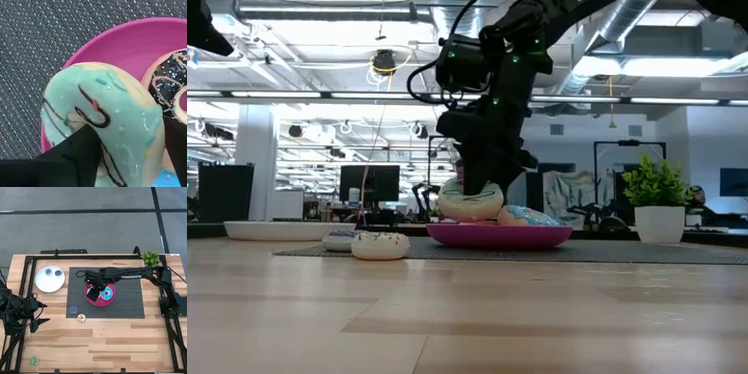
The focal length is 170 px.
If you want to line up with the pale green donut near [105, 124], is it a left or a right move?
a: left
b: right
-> a
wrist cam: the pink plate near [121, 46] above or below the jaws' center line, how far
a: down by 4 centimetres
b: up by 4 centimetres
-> b
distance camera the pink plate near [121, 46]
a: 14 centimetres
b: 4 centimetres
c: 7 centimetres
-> a
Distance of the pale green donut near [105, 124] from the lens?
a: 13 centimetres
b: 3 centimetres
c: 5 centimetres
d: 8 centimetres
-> d
